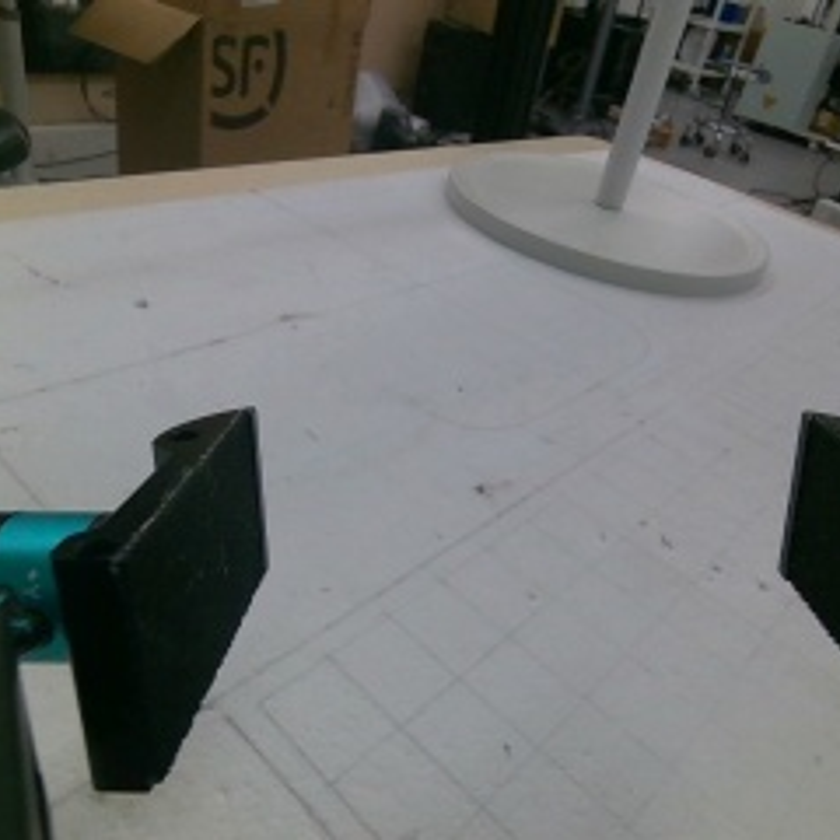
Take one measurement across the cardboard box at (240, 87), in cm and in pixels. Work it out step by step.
Actual span ≈ 59.0 cm
Edge pixels: (117, 87), (355, 87)
Span in pixels = 355 − 117 = 238 px
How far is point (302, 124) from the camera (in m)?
1.897
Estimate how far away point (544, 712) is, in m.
0.173
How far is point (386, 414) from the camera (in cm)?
26.4
